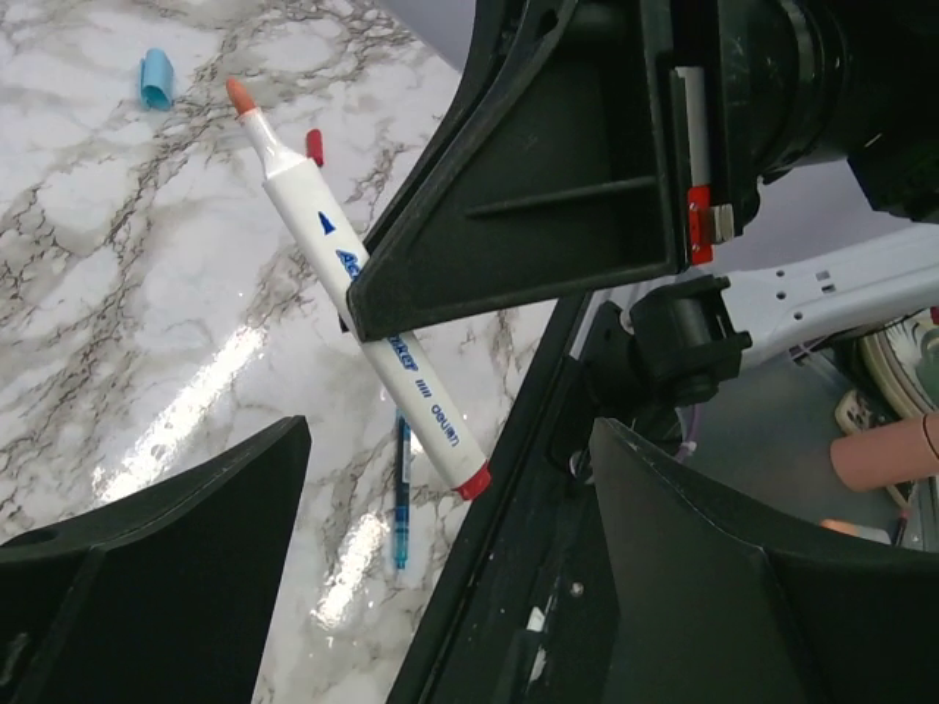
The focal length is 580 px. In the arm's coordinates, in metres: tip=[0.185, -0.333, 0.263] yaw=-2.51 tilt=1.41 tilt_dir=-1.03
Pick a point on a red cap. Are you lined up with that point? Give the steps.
Red cap: pixel (474, 487)
Spot straight below the gripper: (448, 431)
Error right in the picture ≈ 0.009 m
Error up in the picture ≈ -0.013 m
Picture right, in the arm's axes = (cos(yaw), sin(yaw)) = (cos(-2.51), sin(-2.51)) = (-0.807, -0.590)
Picture up, in the arm's axes = (-sin(yaw), cos(yaw)) = (0.590, -0.807)
Move = error right * picture right + error up * picture up = 0.009 * (-0.807, -0.590) + (-0.013) * (0.590, -0.807) = (-0.015, 0.005) m
New position = tip + move = (0.185, -0.333) + (-0.015, 0.005) = (0.170, -0.328) m
Length of the move = sqrt((-0.015)^2 + 0.005^2) = 0.016 m
Lined up (within 0.02 m)? 0.016 < 0.02, so yes
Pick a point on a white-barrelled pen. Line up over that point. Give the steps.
White-barrelled pen: pixel (301, 197)
Spot straight below the gripper: (448, 431)
Error right in the picture ≈ -0.051 m
Error up in the picture ≈ 0.032 m
Picture right, in the arm's axes = (cos(yaw), sin(yaw)) = (cos(-2.51), sin(-2.51)) = (-0.807, -0.590)
Picture up, in the arm's axes = (-sin(yaw), cos(yaw)) = (0.590, -0.807)
Move = error right * picture right + error up * picture up = -0.051 * (-0.807, -0.590) + 0.032 * (0.590, -0.807) = (0.060, 0.004) m
New position = tip + move = (0.185, -0.333) + (0.060, 0.004) = (0.245, -0.329) m
Length of the move = sqrt(0.060^2 + 0.004^2) = 0.060 m
Already lined up (within 0.02 m)? 0.060 >= 0.02, so no
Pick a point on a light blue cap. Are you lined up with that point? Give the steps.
Light blue cap: pixel (154, 66)
Spot straight below the gripper: (448, 431)
Error right in the picture ≈ -0.139 m
Error up in the picture ≈ 0.331 m
Picture right, in the arm's axes = (cos(yaw), sin(yaw)) = (cos(-2.51), sin(-2.51)) = (-0.807, -0.590)
Picture up, in the arm's axes = (-sin(yaw), cos(yaw)) = (0.590, -0.807)
Move = error right * picture right + error up * picture up = -0.139 * (-0.807, -0.590) + 0.331 * (0.590, -0.807) = (0.307, -0.185) m
New position = tip + move = (0.185, -0.333) + (0.307, -0.185) = (0.492, -0.518) m
Length of the move = sqrt(0.307^2 + (-0.185)^2) = 0.358 m
Lined up (within 0.02 m)? 0.358 >= 0.02, so no
